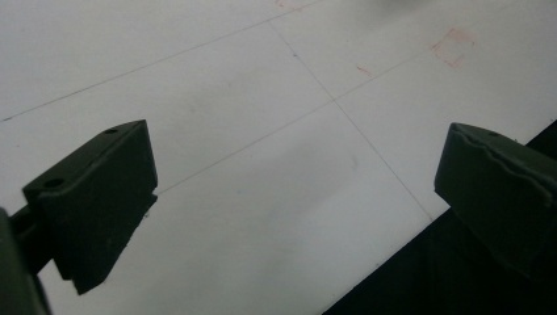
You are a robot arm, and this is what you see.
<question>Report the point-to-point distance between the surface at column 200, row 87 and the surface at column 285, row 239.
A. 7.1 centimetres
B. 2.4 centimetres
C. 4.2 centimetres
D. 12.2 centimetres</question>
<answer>D. 12.2 centimetres</answer>
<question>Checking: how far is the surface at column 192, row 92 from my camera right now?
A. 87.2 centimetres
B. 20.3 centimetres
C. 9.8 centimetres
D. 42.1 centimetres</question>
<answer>B. 20.3 centimetres</answer>
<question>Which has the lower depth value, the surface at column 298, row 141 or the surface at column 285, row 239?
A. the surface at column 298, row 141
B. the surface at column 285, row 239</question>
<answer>B. the surface at column 285, row 239</answer>
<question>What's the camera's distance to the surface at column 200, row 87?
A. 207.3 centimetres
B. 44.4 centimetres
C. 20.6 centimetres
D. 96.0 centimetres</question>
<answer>C. 20.6 centimetres</answer>
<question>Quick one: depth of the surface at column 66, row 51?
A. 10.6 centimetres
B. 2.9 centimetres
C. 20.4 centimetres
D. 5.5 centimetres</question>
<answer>C. 20.4 centimetres</answer>
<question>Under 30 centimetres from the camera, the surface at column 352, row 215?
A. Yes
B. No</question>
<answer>A. Yes</answer>
